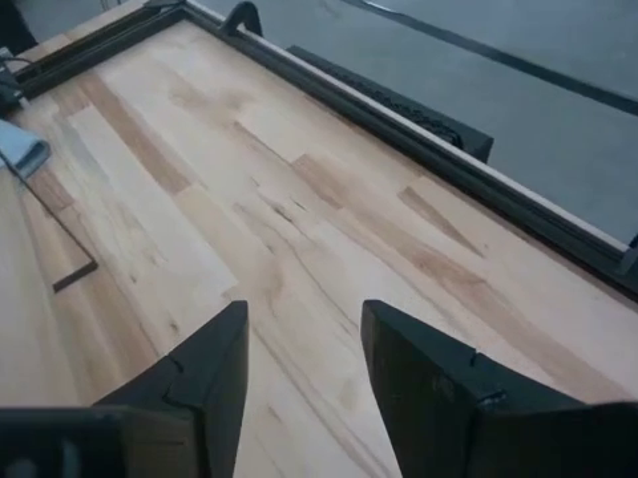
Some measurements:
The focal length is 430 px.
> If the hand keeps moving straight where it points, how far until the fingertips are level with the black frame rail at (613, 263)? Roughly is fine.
22 cm
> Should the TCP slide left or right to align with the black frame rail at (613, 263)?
right
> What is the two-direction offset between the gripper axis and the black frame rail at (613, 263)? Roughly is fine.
27 cm to the right, then 8 cm down
